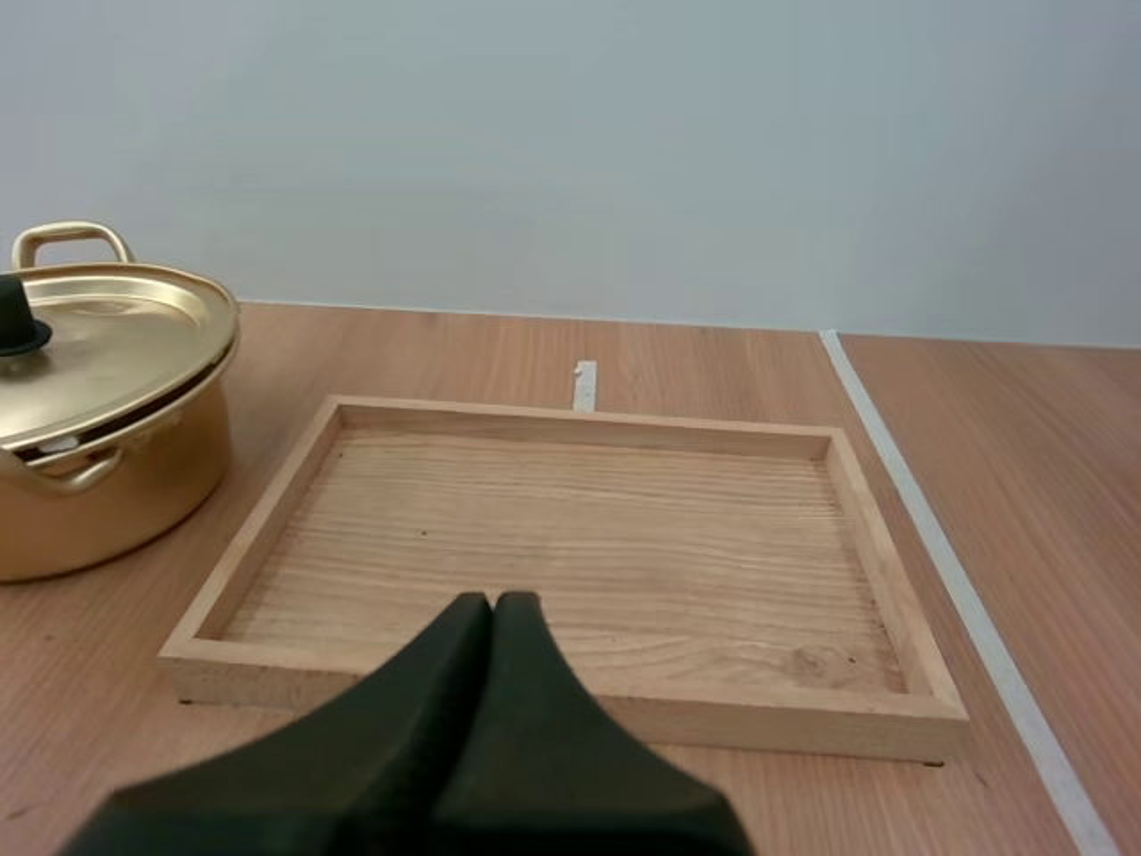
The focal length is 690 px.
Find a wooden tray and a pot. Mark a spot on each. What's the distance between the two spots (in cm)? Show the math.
Wooden tray: at (715, 569), depth ≈ 28.2 cm
Pot: at (116, 348), depth ≈ 28.6 cm
Difference in the image plane ≈ 26.5 cm
Depth difference = 28.6 − 28.2 = 0.4 cm
Straight-line distance = √(difference in the image plane² + depth difference²) = √(26.5² + 0.4²) = 26.5 cm
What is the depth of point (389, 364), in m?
0.424
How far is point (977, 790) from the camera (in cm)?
21.9
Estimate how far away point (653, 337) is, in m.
0.460
